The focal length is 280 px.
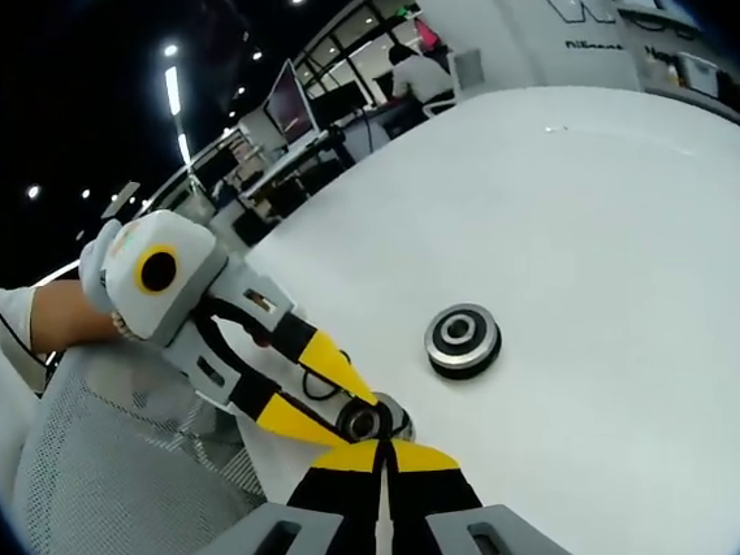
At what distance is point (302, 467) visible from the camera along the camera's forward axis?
14.1 centimetres

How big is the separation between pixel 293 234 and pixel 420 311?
1.153 feet

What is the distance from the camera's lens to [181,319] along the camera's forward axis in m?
0.14

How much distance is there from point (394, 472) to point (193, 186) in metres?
5.66

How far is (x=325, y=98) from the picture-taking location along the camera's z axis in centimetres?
226.9

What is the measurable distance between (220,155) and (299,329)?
3886 mm

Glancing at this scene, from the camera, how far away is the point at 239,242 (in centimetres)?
360.3

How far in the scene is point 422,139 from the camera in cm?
57.8

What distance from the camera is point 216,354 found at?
0.448ft

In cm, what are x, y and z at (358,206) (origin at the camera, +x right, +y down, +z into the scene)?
(-1.9, -11.2, 41.9)

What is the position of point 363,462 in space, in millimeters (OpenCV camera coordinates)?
(-3, 60, 75)

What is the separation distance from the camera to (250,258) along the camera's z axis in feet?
1.72

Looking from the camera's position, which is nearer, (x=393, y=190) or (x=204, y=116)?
(x=393, y=190)

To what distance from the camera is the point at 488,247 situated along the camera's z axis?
0.21 metres

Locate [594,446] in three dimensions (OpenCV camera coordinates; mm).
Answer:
(102, 74, 74)

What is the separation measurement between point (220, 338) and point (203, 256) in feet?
0.19

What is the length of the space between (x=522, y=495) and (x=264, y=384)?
13.8 centimetres

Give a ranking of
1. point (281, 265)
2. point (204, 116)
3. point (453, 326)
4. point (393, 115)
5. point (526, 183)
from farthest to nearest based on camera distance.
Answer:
1. point (204, 116)
2. point (393, 115)
3. point (281, 265)
4. point (526, 183)
5. point (453, 326)

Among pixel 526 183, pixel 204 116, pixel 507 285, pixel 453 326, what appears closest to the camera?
pixel 453 326

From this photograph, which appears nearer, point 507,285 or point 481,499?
point 481,499

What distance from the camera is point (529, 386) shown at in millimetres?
116

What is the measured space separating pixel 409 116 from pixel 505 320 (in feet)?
6.88

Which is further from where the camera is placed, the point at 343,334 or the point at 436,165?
the point at 436,165
